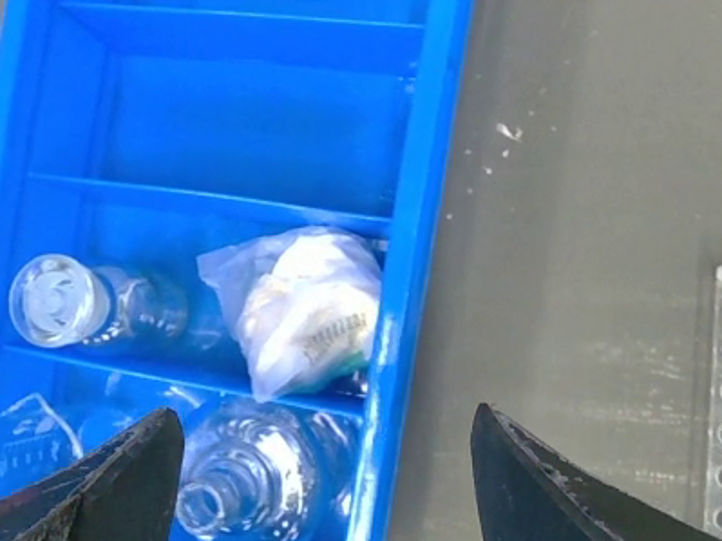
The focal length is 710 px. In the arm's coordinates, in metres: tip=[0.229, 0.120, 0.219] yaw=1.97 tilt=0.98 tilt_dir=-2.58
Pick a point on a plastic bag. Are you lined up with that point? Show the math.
Plastic bag: at (297, 294)
Going straight down, the gripper lands at: (429, 403)
Offset right in the picture ≈ -0.054 m
Offset up in the picture ≈ 0.050 m
Picture right, in the arm's axes = (cos(yaw), sin(yaw)) = (cos(1.97), sin(1.97)) = (-0.389, 0.921)
Picture up, in the arm's axes = (-sin(yaw), cos(yaw)) = (-0.921, -0.389)
Move = offset right · picture right + offset up · picture up = -0.054 · (-0.389, 0.921) + 0.050 · (-0.921, -0.389) = (-0.025, -0.069) m
Goal = tip + move = (0.229, 0.120) + (-0.025, -0.069) = (0.204, 0.051) m
Length of the move = √((-0.025)² + (-0.069)²) = 0.073 m
Lined up (within 0.02 m)? 0.073 ≥ 0.02, so no
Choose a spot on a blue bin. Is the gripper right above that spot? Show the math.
Blue bin: at (228, 60)
Going straight down, the gripper lands at: (429, 403)
Offset right in the picture ≈ -0.102 m
Offset up in the picture ≈ 0.180 m
Picture right, in the arm's axes = (cos(yaw), sin(yaw)) = (cos(1.97), sin(1.97)) = (-0.389, 0.921)
Picture up, in the arm's axes = (-sin(yaw), cos(yaw)) = (-0.921, -0.389)
Move = offset right · picture right + offset up · picture up = -0.102 · (-0.389, 0.921) + 0.180 · (-0.921, -0.389) = (-0.126, -0.164) m
Goal = tip + move = (0.229, 0.120) + (-0.126, -0.164) = (0.103, -0.044) m
Length of the move = √((-0.126)² + (-0.164)²) = 0.207 m
Lined up (within 0.02 m)? 0.207 ≥ 0.02, so no
